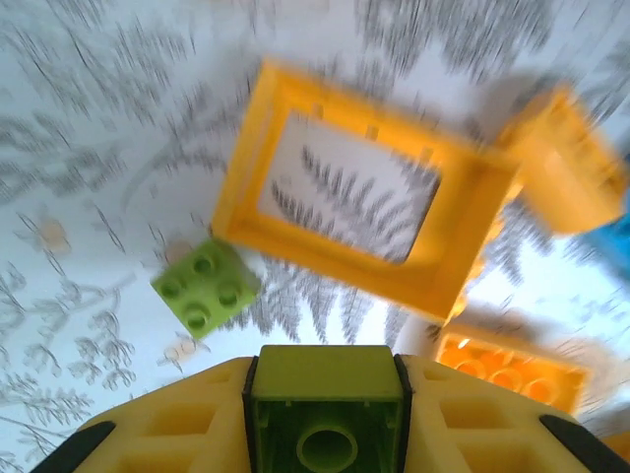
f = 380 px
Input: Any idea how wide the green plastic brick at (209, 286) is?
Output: 3.4 centimeters
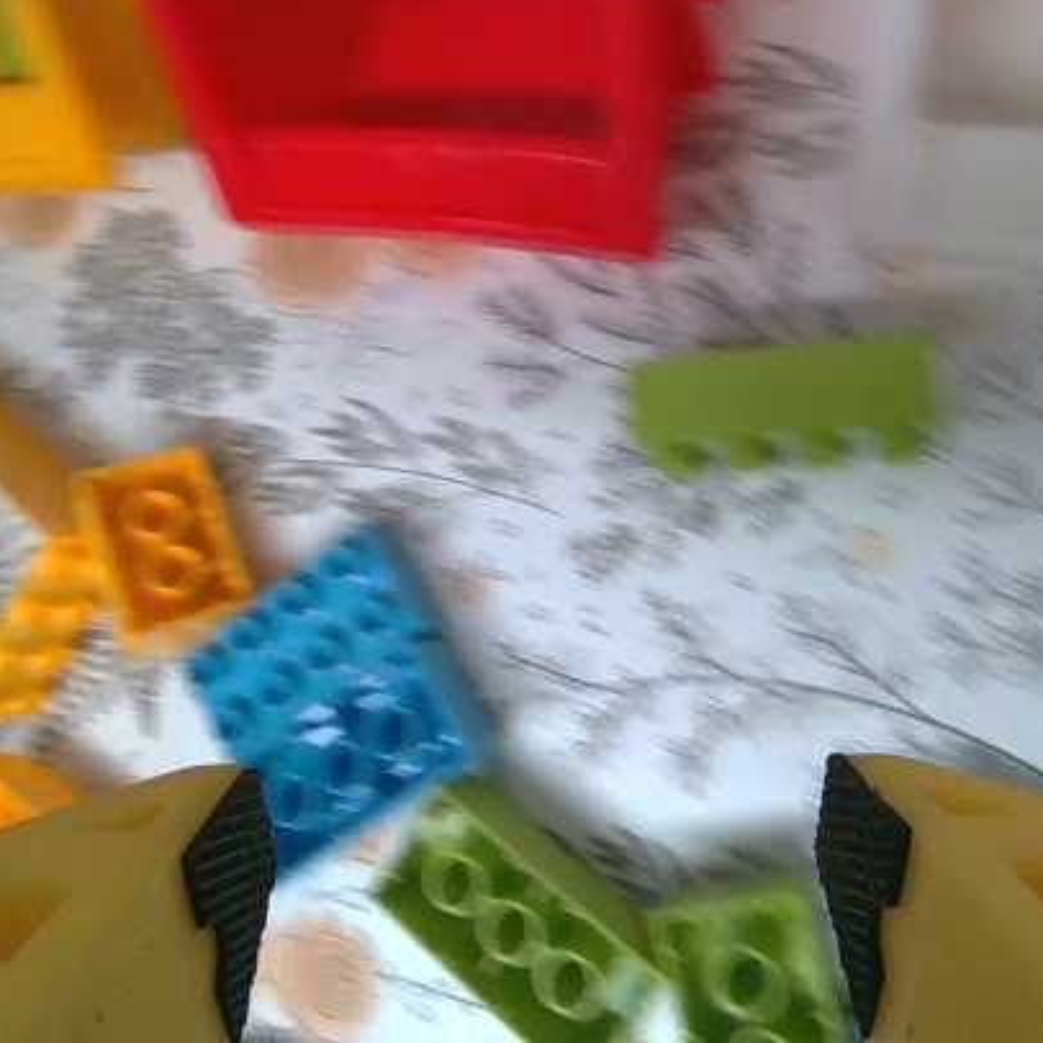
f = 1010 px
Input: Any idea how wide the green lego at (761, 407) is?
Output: 2.2 centimeters
